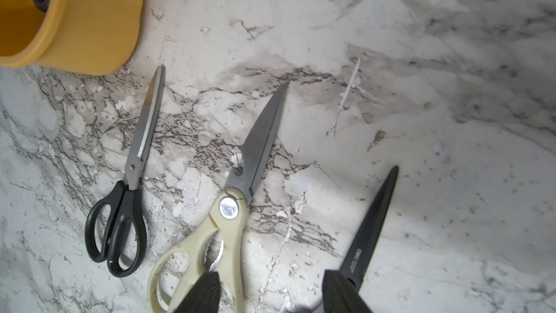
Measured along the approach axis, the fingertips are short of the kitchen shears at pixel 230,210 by 58 mm.
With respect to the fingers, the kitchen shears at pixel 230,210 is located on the left.
